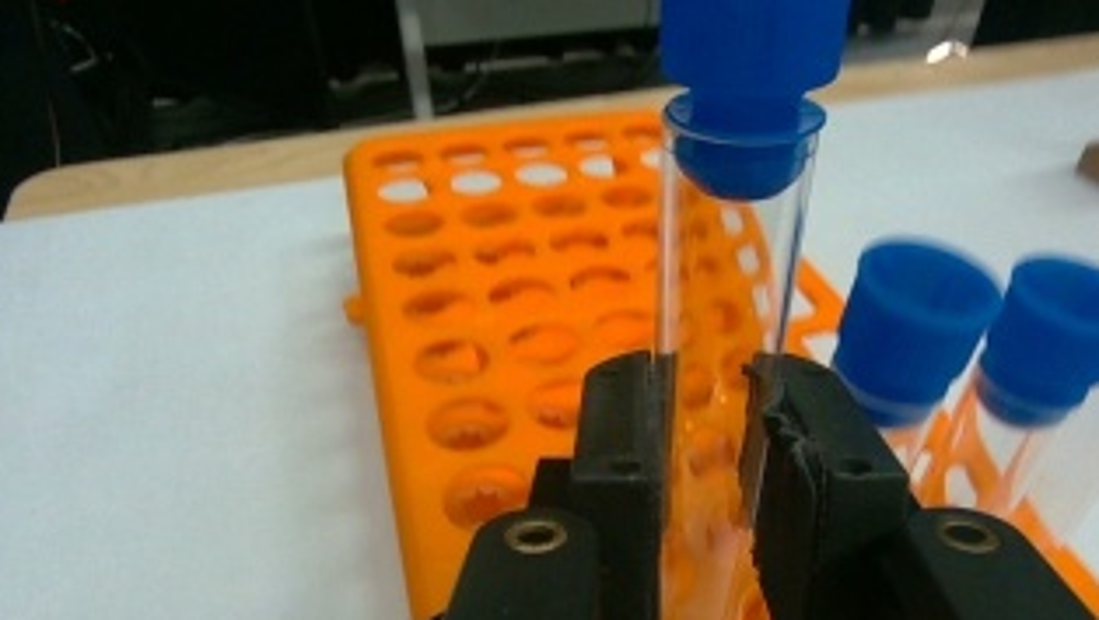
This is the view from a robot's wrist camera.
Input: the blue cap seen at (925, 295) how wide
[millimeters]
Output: 15 millimeters
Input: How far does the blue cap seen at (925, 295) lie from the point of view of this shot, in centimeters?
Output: 8.7 centimeters
